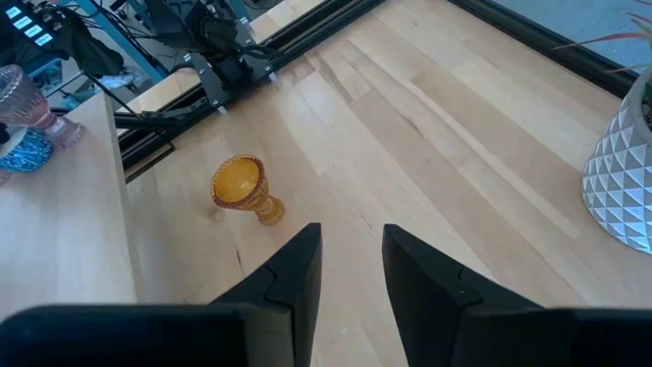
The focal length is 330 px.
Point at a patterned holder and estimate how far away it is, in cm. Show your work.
Position in the image: (240, 187)
Opposite edges: (222, 206), (267, 183)
Size in pixels = sqrt((267 - 222)^2 + (206 - 183)^2) = 51 px
Actual size: about 5.5 cm
Depth = focal length * actual size / size in pixels = 330 * 5.5 / 51 = 35.6 cm
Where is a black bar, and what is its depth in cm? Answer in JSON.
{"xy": [578, 59], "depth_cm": 39.7}
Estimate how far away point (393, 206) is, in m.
0.396
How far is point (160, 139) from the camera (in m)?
0.583
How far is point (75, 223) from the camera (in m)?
0.340
